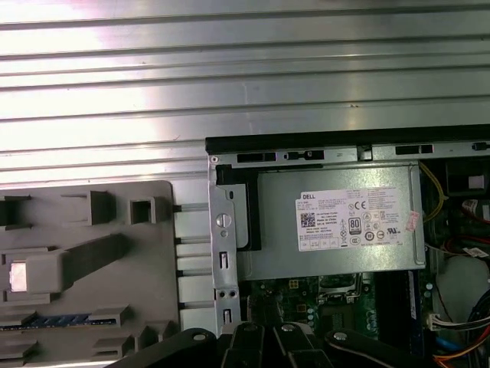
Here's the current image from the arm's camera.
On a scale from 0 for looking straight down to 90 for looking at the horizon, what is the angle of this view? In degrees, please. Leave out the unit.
4
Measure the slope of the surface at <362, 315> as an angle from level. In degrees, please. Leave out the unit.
2
